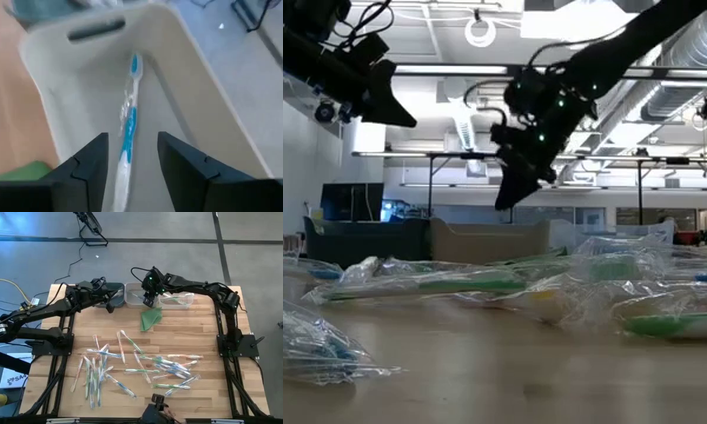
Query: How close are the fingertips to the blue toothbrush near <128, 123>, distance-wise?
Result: Something like 98 mm.
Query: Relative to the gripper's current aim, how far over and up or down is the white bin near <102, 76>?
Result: About 30 mm to the left and 9 mm up.
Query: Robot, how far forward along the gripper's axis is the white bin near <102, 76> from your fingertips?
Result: 127 mm along the approach axis.
